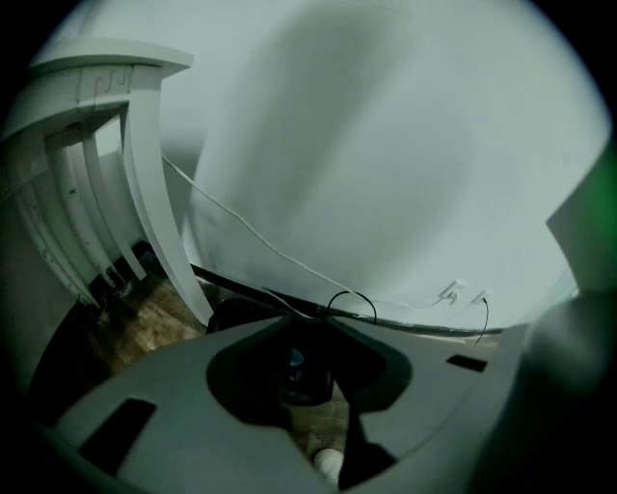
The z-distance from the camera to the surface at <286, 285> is 20.5 in.
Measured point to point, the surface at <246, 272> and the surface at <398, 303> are 23.8 in apart.
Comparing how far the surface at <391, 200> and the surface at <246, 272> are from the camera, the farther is the surface at <246, 272>.
